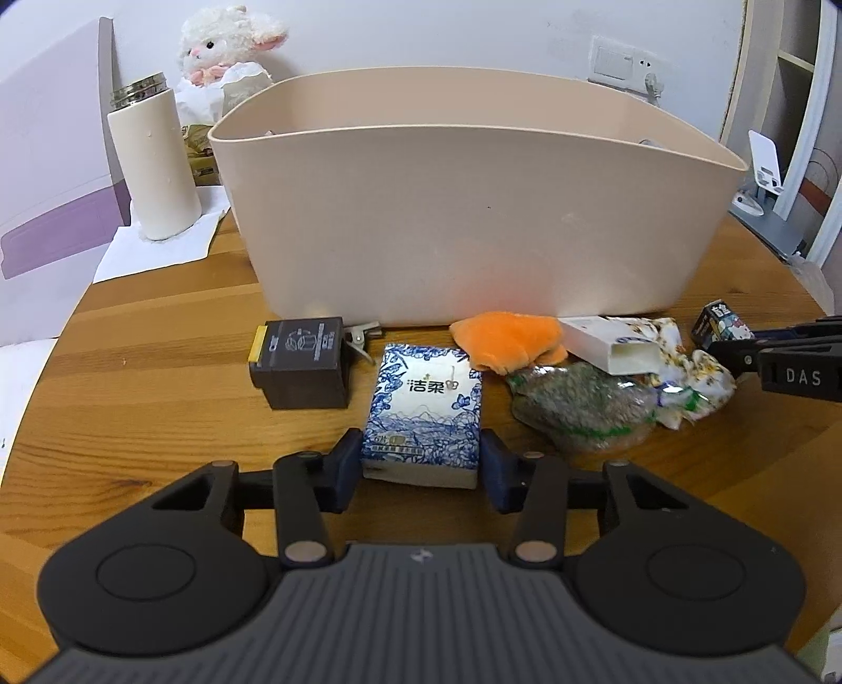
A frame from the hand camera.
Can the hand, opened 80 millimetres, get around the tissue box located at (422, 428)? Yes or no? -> yes
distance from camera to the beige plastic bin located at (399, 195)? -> 148 millimetres
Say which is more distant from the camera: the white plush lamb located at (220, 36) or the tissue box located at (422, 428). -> the white plush lamb
